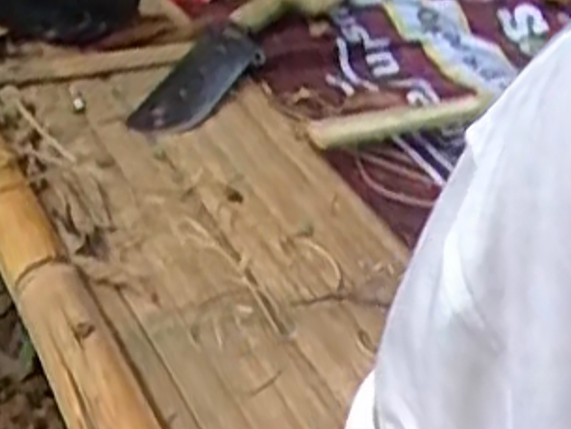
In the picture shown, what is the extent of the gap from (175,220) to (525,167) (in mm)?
814

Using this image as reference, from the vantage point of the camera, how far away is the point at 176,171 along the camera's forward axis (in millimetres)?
1156

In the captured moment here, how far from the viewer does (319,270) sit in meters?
1.031

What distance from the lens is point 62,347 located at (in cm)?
86.1

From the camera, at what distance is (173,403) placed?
0.836 meters

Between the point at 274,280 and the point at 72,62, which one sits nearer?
the point at 274,280

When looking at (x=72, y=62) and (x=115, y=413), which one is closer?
(x=115, y=413)

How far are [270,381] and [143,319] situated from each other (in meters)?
0.123

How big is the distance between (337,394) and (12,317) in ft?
2.837

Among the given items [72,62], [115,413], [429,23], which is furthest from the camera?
[429,23]

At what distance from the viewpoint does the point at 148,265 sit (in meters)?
0.994

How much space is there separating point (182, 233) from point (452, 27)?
66.5 centimetres

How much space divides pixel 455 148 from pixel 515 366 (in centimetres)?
104.2

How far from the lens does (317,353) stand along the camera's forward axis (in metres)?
0.921

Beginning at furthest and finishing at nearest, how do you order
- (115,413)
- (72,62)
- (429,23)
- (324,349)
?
(429,23) → (72,62) → (324,349) → (115,413)

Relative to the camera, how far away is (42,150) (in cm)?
112.7

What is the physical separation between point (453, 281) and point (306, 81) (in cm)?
107.1

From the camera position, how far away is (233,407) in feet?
2.769

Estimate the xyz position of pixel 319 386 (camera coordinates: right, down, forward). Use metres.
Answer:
(0.027, 0.138, 0.884)

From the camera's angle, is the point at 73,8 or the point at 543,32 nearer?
the point at 73,8

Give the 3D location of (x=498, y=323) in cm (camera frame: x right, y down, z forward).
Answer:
(5.4, 2.7, 27.9)

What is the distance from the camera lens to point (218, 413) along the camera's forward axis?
83.3cm

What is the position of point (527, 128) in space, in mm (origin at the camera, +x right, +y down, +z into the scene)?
(58, -21, 269)
